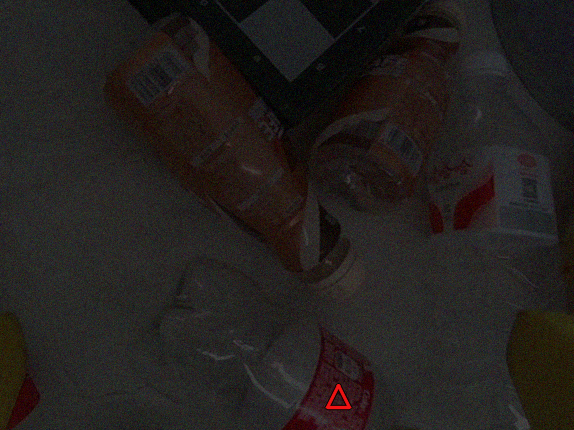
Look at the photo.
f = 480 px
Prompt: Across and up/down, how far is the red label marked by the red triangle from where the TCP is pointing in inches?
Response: right 1.2 inches, down 4.2 inches

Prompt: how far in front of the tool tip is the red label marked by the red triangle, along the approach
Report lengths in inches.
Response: approx. 2.7 inches

